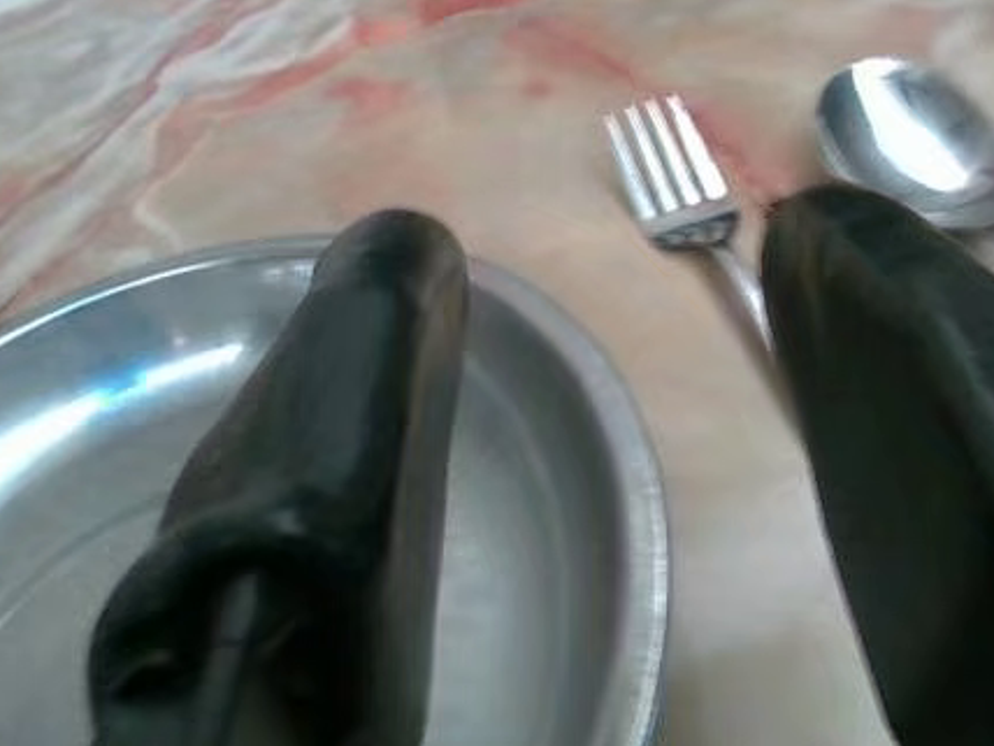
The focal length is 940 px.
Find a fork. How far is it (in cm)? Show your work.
Location: (670, 180)
Edge pixels: (659, 246), (736, 207)
Apparent span = √((736 - 659)² + (246 - 207)²) = 86 px
True span ≈ 2.2 cm
Distance from the camera = focal length × true span / apparent span = 940 × 2.2 / 86 = 24.0 cm
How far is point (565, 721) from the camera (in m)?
0.136
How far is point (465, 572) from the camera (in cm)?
16.6
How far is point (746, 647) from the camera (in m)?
0.142
